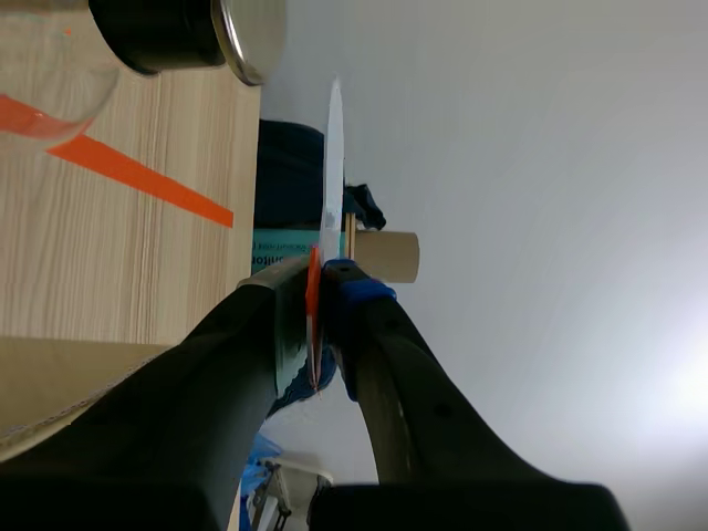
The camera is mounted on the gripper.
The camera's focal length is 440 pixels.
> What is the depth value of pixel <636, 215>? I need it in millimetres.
about 968 millimetres
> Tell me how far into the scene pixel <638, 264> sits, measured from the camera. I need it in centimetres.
about 104.6 centimetres
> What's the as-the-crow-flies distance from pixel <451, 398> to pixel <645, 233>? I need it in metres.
about 1.131 metres
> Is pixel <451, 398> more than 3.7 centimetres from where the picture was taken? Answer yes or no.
yes
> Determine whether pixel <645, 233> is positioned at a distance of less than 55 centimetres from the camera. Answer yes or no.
no
